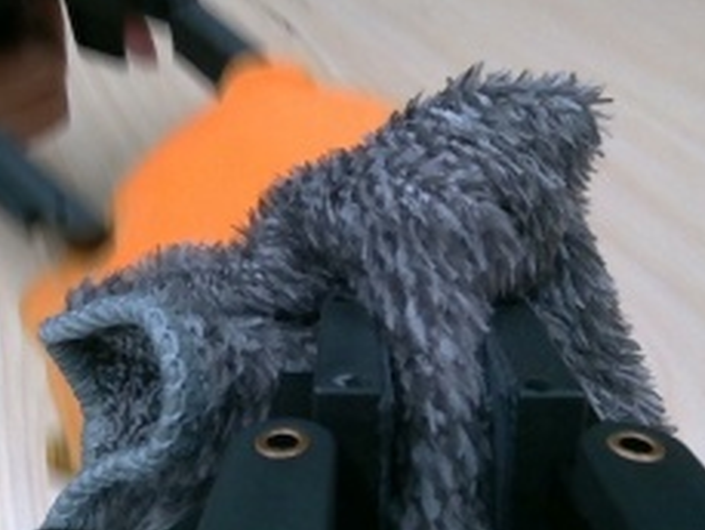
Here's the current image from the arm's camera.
The range from the camera to point [454, 106] is 0.09 metres.
Relative to the camera, point [26, 417] sits at a depth of 0.22 metres.
The distance from the camera to the cloth located at [426, 300] is 0.08 metres.
